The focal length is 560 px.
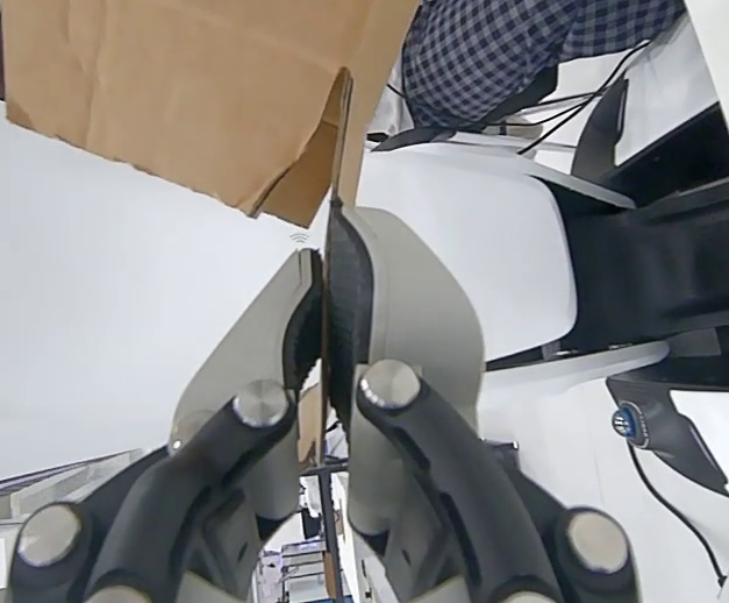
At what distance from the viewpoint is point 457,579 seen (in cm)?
6.9

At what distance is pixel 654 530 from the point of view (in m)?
1.450

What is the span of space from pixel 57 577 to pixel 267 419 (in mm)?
32

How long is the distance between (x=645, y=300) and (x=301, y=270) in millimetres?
704

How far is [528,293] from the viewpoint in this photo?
0.441m

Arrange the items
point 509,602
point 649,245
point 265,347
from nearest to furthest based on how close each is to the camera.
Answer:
point 509,602 < point 265,347 < point 649,245

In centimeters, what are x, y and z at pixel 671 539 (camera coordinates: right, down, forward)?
(73.4, 57.5, 137.8)

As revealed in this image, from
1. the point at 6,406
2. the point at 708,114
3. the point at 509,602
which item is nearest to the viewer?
the point at 509,602

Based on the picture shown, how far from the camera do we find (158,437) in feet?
1.241

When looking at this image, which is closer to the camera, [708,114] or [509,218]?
[509,218]

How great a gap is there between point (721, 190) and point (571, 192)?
202 millimetres

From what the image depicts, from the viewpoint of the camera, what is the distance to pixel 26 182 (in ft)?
1.019

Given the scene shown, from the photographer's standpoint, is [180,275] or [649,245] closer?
[180,275]

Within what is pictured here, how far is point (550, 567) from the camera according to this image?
6.9 centimetres

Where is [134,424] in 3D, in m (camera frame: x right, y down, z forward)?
(-0.150, 0.079, 0.356)

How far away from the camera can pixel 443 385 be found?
9.3cm

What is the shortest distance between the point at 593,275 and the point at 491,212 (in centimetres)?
37.1

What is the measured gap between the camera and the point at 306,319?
10.7 centimetres

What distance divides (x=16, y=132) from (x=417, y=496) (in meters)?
0.348

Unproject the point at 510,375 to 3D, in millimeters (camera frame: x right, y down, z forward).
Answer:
(122, 64, 491)

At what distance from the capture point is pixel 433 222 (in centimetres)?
41.4

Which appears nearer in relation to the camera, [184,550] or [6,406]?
[184,550]

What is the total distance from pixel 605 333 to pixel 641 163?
22.7cm
